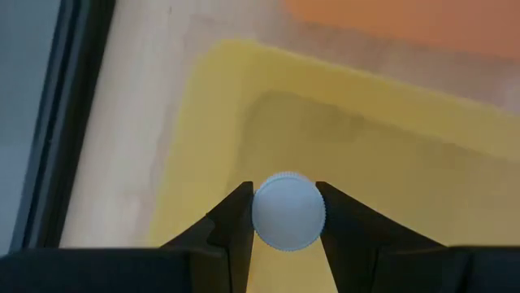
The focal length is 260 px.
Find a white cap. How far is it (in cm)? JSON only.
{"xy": [288, 199], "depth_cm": 9.3}
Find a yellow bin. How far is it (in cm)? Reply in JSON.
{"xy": [414, 147], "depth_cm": 14.5}
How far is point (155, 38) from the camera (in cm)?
18.0
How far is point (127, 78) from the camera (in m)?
0.19
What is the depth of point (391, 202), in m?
0.15
